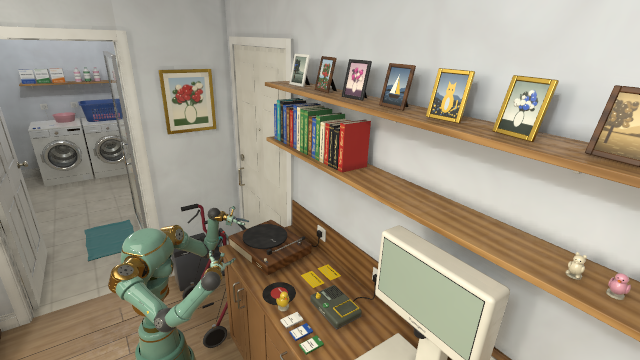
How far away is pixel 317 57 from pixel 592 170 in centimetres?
140.9

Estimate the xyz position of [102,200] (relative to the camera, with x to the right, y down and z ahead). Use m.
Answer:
(-2.932, 0.276, 4.614)

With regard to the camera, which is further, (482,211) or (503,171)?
(482,211)

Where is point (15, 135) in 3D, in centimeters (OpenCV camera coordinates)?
(-444.9, -65.0, 500.1)

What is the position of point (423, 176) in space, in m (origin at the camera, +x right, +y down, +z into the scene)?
(0.424, -0.014, 1.402)

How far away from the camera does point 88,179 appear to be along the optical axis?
5203 mm

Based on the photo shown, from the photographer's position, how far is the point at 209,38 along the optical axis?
2.73 metres

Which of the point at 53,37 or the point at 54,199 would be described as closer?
the point at 53,37

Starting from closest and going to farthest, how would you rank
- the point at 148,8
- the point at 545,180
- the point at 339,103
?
the point at 545,180
the point at 339,103
the point at 148,8

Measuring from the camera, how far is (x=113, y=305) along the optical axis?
284.9 centimetres

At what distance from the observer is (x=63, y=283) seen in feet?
10.10

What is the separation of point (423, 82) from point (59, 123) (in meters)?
5.58

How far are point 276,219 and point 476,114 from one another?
181.5cm

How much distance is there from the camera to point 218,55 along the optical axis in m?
2.81

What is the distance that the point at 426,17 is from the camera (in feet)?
4.09

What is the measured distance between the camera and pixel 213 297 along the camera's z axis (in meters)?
2.97

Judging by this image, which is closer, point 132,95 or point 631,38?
point 631,38

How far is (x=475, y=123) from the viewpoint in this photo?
3.570 feet

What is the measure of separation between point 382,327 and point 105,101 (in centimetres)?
560.7

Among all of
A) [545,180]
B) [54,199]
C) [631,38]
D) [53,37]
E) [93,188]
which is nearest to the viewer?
[631,38]

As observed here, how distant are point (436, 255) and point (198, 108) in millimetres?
2372

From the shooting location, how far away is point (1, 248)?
7.861 feet

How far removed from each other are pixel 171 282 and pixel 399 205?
2.64 m
